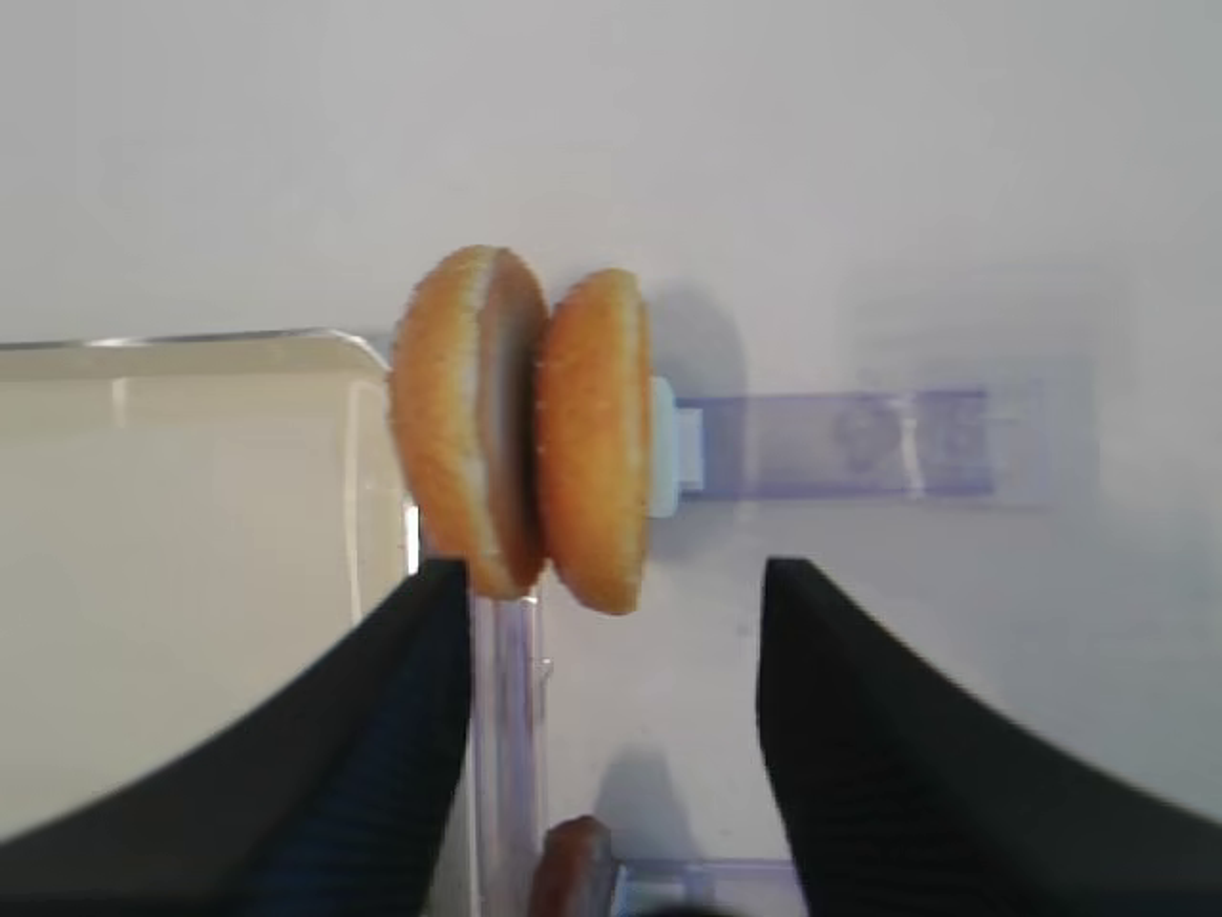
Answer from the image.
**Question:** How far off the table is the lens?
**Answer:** 0.309m.

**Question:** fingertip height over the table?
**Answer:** 0.187m.

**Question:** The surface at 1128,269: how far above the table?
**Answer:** 0.000m.

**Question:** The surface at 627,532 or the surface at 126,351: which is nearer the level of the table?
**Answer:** The surface at 126,351.

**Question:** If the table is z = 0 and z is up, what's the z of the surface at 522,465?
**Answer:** 0.083m.

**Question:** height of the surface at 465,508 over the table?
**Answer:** 0.102m.

